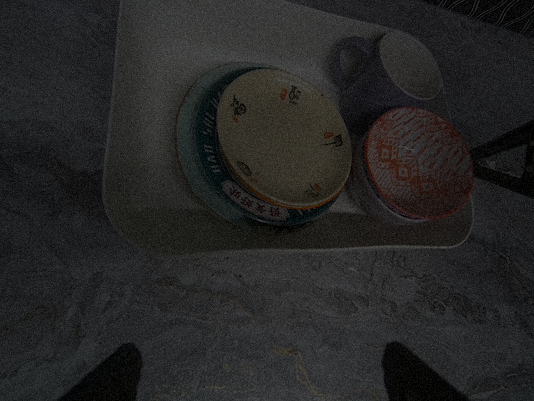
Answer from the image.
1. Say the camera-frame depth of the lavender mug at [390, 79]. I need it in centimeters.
27.6
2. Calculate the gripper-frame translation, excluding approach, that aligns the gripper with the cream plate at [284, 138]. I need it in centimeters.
right 2.5; up 3.2
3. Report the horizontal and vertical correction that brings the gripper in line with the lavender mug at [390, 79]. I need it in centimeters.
right 14.0; up 8.6
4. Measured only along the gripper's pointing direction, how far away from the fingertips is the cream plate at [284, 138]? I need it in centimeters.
22.8
